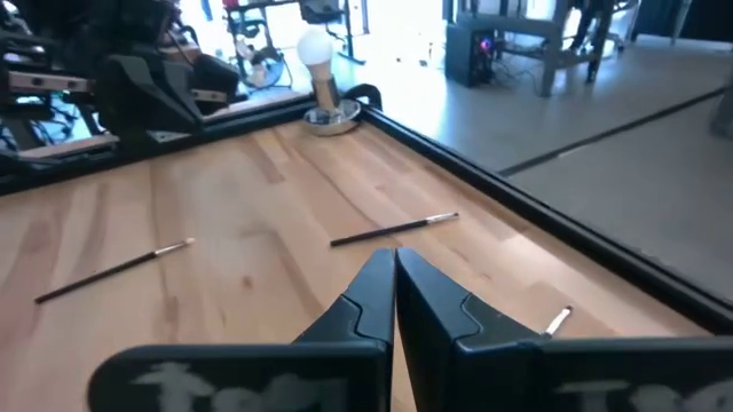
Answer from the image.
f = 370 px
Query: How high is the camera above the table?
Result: The camera is 24 cm above the table.
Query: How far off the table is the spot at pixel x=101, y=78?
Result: Measured up from the table, the spot at pixel x=101, y=78 is at 18 cm.
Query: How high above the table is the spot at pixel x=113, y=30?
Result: The spot at pixel x=113, y=30 is 21 cm above the table.
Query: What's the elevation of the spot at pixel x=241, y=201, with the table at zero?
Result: Measured up from the table, the spot at pixel x=241, y=201 is at 0 cm.
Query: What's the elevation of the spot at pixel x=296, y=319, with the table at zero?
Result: Measured up from the table, the spot at pixel x=296, y=319 is at 0 cm.
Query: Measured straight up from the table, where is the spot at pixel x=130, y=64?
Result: Measured up from the table, the spot at pixel x=130, y=64 is at 19 cm.
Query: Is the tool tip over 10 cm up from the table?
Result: Yes.
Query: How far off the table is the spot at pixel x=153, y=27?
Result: Relative to the table, the height of the spot at pixel x=153, y=27 is 21 cm.
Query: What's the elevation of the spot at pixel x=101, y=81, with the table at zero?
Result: Measured up from the table, the spot at pixel x=101, y=81 is at 18 cm.
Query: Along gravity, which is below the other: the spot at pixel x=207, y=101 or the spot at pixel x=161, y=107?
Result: The one that's lower is the spot at pixel x=207, y=101.
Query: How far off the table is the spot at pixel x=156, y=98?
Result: The spot at pixel x=156, y=98 is 16 cm above the table.
